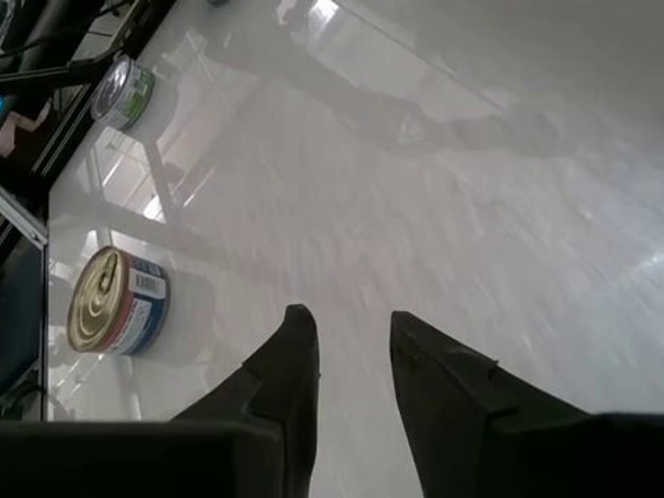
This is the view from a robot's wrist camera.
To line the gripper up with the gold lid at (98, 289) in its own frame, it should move 18.0 centimeters to the left and 9.8 centimeters down.
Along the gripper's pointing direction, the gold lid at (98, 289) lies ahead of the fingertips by 22.7 centimeters.
